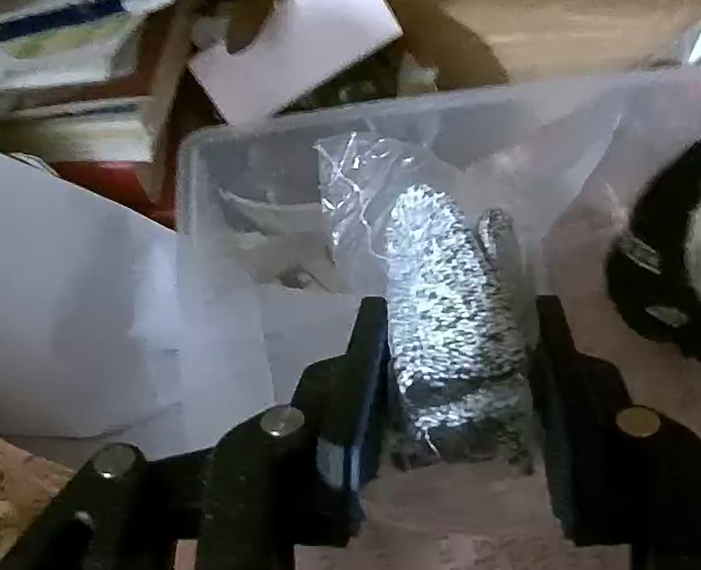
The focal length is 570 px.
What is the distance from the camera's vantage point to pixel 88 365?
6.83 inches

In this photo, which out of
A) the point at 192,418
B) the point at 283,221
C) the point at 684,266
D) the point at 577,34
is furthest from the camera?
the point at 577,34

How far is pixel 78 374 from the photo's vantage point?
0.560 ft

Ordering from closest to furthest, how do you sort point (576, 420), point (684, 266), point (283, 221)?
point (576, 420) < point (684, 266) < point (283, 221)

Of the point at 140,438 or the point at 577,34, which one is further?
the point at 577,34

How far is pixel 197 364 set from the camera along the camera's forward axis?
0.397 ft

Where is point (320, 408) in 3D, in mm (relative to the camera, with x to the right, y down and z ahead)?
(-5, 20, 92)

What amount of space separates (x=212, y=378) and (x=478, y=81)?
0.754ft

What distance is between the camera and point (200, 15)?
0.615 feet

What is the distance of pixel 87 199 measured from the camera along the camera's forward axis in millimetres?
163

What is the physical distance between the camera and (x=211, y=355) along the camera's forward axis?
4.90 inches

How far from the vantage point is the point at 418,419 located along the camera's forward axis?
9.3 centimetres

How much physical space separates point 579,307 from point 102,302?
169mm

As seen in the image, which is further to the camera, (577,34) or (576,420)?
(577,34)

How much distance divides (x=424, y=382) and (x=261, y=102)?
136mm

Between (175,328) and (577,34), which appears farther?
(577,34)

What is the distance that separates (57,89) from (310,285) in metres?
0.114

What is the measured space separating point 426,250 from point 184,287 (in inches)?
2.33

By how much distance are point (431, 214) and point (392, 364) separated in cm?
3.1

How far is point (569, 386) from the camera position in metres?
0.087

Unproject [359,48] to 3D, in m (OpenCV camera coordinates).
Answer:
(0.001, -0.081, 0.184)

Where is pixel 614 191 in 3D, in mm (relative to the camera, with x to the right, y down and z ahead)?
(114, -38, 224)

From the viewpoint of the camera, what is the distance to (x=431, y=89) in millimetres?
219
